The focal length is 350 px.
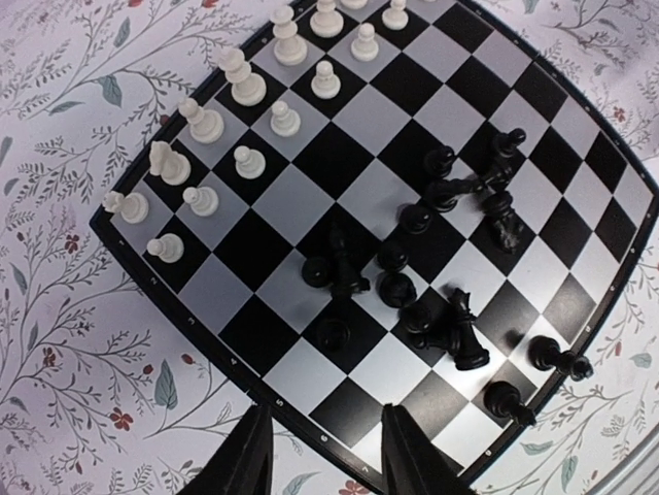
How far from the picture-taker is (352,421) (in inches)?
6.75

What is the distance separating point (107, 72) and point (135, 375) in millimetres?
220

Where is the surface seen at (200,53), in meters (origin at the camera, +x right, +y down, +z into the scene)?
(-0.087, -0.130, 0.207)

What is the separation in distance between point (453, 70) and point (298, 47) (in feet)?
0.300

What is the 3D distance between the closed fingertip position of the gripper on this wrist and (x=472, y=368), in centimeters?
9.3

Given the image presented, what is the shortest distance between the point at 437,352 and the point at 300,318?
74 mm

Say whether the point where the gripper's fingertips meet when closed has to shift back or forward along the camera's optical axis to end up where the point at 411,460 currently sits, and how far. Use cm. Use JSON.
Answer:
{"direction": "back", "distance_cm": 2.8}

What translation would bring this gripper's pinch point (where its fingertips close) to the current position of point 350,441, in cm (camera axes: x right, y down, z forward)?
(1.3, 5.7, 7.7)

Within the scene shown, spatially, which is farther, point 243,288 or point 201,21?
point 201,21

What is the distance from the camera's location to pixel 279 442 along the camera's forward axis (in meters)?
0.188

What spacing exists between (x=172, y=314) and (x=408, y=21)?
0.732 ft

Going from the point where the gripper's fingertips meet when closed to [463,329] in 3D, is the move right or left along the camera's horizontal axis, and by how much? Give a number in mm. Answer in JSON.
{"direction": "right", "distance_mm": 67}

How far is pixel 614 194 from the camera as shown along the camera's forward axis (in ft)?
0.568

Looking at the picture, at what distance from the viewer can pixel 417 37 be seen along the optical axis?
0.603ft

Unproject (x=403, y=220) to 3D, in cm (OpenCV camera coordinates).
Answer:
(3.8, -1.1, 17.3)

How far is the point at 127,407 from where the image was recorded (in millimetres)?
193

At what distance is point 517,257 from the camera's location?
173 mm

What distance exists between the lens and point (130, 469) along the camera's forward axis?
0.623 feet

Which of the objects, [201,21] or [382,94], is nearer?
[382,94]

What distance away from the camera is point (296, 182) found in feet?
0.591

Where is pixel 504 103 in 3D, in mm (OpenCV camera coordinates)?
(105, -82, 179)

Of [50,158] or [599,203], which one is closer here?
[599,203]

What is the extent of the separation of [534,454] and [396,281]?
0.165 m

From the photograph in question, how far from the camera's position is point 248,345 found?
17.6cm

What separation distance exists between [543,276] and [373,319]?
0.329ft
